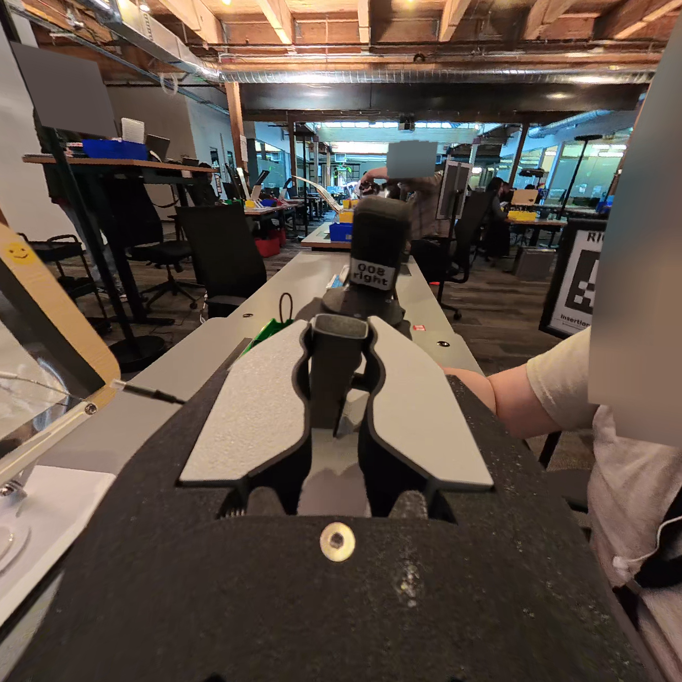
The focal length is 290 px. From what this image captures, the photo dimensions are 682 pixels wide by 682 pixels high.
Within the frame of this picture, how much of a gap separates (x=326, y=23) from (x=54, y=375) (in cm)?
665.7

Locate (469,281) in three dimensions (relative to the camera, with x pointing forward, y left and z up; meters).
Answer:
(3.783, -1.698, 0.782)

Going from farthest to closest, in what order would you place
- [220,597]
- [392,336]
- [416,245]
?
[416,245] > [392,336] > [220,597]

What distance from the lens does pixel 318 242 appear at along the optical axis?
78.07 inches

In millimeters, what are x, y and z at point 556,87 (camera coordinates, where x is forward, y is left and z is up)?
(4731, -3562, 4185)

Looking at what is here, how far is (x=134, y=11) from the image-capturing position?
336.8 cm

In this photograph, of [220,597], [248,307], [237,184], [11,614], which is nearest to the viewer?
[220,597]

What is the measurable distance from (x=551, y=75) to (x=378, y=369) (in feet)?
22.417

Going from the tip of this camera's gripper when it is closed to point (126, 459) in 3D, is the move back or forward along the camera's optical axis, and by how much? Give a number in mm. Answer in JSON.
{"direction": "forward", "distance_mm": 281}

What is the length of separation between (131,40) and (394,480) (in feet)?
19.156

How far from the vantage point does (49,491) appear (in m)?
0.373

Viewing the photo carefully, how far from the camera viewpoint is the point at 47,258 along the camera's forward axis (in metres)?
1.776

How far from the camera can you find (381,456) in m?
0.069

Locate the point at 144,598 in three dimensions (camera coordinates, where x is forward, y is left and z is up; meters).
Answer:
(0.043, 0.029, -0.038)

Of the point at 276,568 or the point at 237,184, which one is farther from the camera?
the point at 237,184

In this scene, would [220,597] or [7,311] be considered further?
[7,311]

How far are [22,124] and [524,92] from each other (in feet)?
24.365

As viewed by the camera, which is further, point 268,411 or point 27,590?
point 27,590

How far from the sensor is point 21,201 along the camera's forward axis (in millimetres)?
3732

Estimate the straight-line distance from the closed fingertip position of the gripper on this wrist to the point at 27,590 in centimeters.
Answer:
42.1

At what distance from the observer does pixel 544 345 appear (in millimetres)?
2301

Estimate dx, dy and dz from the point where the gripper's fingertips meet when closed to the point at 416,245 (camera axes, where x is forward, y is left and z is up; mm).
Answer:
(2011, -572, 712)

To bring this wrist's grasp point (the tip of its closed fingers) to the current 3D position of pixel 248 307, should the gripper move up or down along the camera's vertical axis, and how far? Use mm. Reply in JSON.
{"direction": "up", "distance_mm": 115}

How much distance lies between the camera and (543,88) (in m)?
4.767

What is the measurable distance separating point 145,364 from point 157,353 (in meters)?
0.106

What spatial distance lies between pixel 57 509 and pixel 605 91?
25.164 ft

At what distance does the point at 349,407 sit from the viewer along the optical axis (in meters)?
0.172
